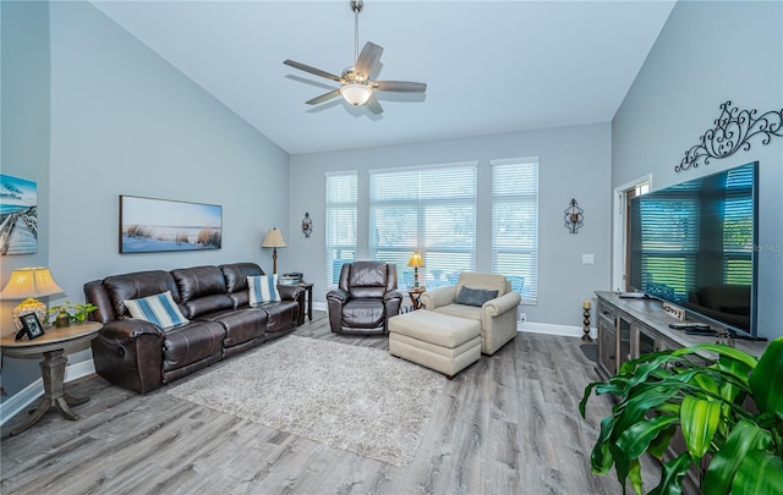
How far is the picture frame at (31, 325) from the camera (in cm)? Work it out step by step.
Edge pixels: (25, 313), (37, 338)
Physical size ≈ 20.1 cm
Size in pixels = √((37 − 25)² + (338 − 313)²) = 28 px
Focal length ≈ 320 px
Depth = focal length × physical size / size in pixels = 320 × 20.1 / 28 = 229.7 cm
